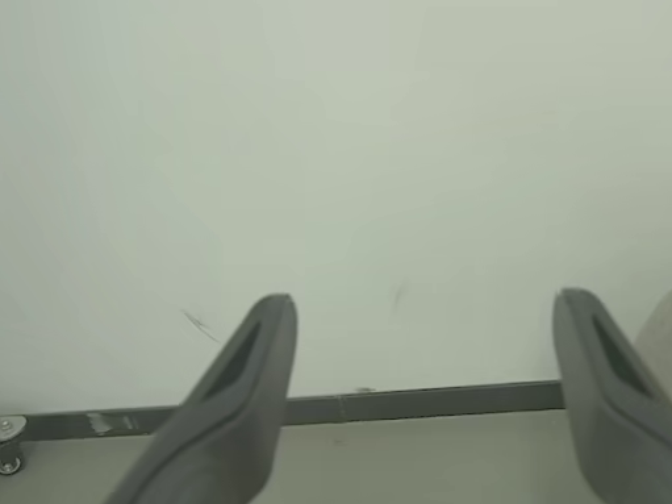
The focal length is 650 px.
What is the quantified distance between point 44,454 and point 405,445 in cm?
52.1

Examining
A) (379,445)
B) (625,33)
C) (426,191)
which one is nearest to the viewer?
(625,33)

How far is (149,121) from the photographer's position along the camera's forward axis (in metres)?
0.70

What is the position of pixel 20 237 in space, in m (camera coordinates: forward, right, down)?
(0.802, -0.374, -0.017)

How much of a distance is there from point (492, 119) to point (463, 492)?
408 millimetres

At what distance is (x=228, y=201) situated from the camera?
731 mm

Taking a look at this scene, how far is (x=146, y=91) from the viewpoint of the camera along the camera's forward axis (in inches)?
27.10

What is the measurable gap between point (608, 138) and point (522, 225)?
122 millimetres

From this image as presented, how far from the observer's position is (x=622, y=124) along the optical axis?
0.61 metres

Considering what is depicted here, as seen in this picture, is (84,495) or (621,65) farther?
(84,495)

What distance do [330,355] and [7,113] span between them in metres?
0.45

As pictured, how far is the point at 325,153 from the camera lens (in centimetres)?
68.3

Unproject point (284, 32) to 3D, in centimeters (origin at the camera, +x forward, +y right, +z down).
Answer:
(63.4, -4.8, -20.9)

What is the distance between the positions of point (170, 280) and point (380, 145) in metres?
0.31

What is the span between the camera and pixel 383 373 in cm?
80.5

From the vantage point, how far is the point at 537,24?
58.6 cm

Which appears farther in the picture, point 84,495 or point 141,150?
point 84,495

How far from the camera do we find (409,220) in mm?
702

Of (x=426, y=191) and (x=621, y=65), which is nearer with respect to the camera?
(x=621, y=65)

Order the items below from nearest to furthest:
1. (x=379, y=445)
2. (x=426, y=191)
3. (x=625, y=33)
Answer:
(x=625, y=33) < (x=426, y=191) < (x=379, y=445)

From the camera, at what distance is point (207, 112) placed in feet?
2.25

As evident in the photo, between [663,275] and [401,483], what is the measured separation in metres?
0.38

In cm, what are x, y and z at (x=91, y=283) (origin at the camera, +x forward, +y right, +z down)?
(81.7, -29.8, 3.9)
